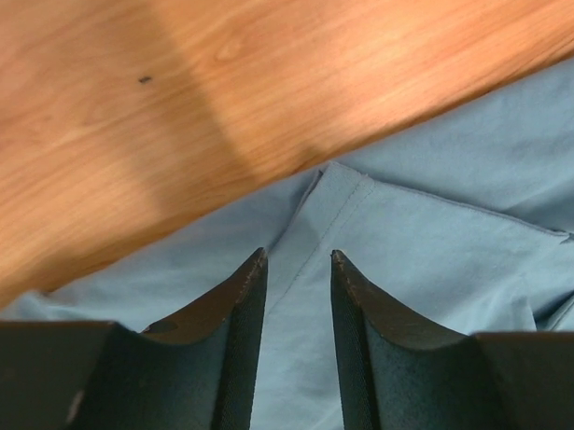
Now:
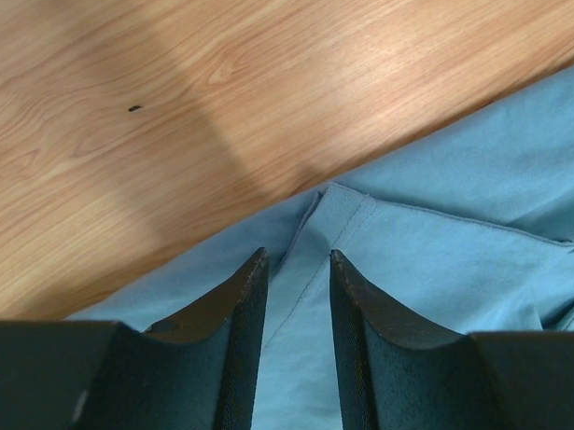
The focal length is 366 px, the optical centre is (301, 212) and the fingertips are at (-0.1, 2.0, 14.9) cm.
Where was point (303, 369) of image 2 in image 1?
[298, 349]
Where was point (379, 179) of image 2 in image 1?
[378, 161]
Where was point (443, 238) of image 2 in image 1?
[439, 222]
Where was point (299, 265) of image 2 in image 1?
[298, 242]
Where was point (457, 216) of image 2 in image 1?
[453, 201]
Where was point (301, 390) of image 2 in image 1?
[295, 370]
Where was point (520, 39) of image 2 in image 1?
[521, 29]
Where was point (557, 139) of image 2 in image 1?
[553, 129]
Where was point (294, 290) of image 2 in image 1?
[292, 267]
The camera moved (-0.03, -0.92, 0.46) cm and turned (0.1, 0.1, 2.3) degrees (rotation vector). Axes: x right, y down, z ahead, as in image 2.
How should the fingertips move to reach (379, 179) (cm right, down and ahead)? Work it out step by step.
Same point in image 1: (378, 161)
Lens distortion: small
With the camera's turn undone = (378, 161) rotated by (-0.1, -0.1, -2.3) degrees = (375, 159)
Parallax in y = 159 - 179 = -20 px
Pixels from centre = 159 - 212 = -53 px
Depth = (focal length × move down - pixels from centre × move ahead) / parallax = (366 × (-0.92) - (-53) × 0.46) / (-20) = (-336.72 - (-24.38)) / (-20) = -312.34 / (-20) = 15.6 cm
Right of the camera = (x - centre x) × depth / focal length = (379 - 301) × 15.6 / 366 = 3.3 cm
Down from the camera = (y - centre y) × depth / focal length = (179 - 212) × 15.6 / 366 = -1.4 cm
From the fingertips = (right, down, depth) - fingertips = (3.3, -1.4, 15.6) - (-0.1, 2.0, 14.9) = (3.4, -3.4, 0.7) cm
Between the fingers? no
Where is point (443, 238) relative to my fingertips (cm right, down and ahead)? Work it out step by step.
Same point in image 1: (439, 222)
Lens distortion: small
With the camera's turn undone = (439, 222) rotated by (-0.1, -0.1, -2.3) degrees = (439, 217)
Parallax in y = 217 - 238 = -21 px
Pixels from centre = 217 - 212 = 5 px
Depth = (focal length × move down - pixels from centre × move ahead) / parallax = (366 × (-0.92) - 5 × 0.46) / (-21) = (-336.72 - 2.3) / (-21) = -339.02 / (-21) = 16.1 cm
Right of the camera = (x - centre x) × depth / focal length = (443 - 301) × 16.1 / 366 = 6.2 cm
Down from the camera = (y - centre y) × depth / focal length = (238 - 212) × 16.1 / 366 = 1.1 cm
From the fingertips = (right, down, depth) - fingertips = (6.2, 1.1, 16.1) - (-0.1, 2.0, 14.9) = (6.3, -0.9, 1.2) cm
Between the fingers? no
